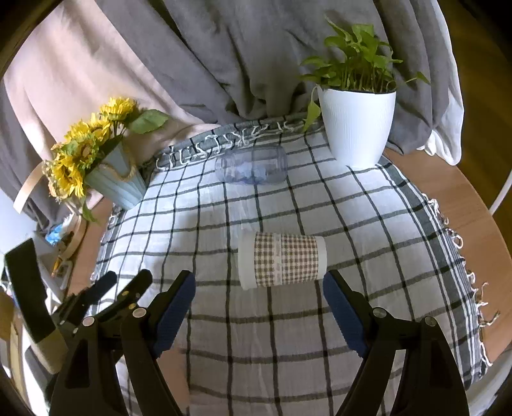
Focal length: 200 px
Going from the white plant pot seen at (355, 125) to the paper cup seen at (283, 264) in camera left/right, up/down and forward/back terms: 12.5 centimetres left, 19.3 centimetres down and 5.6 centimetres back.
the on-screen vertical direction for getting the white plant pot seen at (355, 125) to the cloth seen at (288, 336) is down
